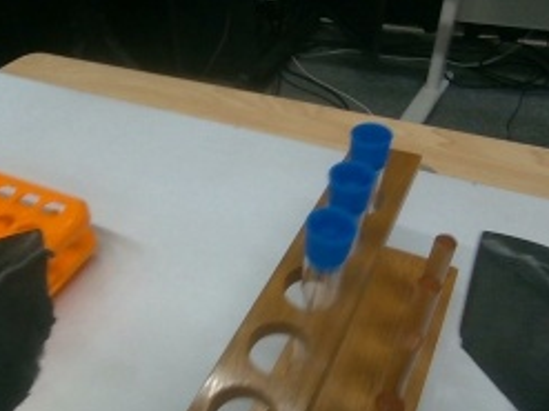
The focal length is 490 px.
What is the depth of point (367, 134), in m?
0.193
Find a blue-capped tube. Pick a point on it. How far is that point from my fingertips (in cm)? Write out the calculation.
Where the fingertips would meet: at (244, 256), depth ≈ 11.2 cm
Blue-capped tube: at (330, 225), depth ≈ 16.0 cm
Forward = object depth - fingertip depth = 16.0 - 11.2 = 4.8 cm
Right of the fingertips ≈ 3.2 cm
Down from the fingertips ≈ -0.7 cm
Distance = sqrt(forward^2 + right^2 + down^2) = sqrt(4.8^2 + 3.2^2 + (-0.7)^2) = 5.8 cm
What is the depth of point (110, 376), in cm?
26.8
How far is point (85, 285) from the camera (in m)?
0.320
